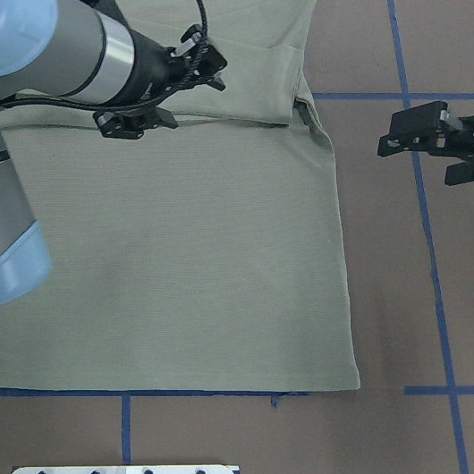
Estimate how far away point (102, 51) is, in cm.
47.7
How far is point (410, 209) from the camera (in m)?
0.845
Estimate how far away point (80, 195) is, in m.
0.844
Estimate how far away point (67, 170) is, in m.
0.856
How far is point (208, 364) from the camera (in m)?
0.767
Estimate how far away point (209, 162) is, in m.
0.861
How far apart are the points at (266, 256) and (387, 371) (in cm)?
20.0
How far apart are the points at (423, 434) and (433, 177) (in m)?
0.332
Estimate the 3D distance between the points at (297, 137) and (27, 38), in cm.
55.1
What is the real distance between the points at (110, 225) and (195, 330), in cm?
17.3
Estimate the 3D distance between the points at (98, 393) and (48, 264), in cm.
31.8
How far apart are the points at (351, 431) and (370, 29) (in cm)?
56.7
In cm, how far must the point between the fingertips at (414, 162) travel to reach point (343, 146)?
20.3
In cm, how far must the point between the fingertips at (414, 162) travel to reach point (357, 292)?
20.6
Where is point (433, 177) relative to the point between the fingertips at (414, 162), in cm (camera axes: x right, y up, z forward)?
10.5, -1.8, 18.3
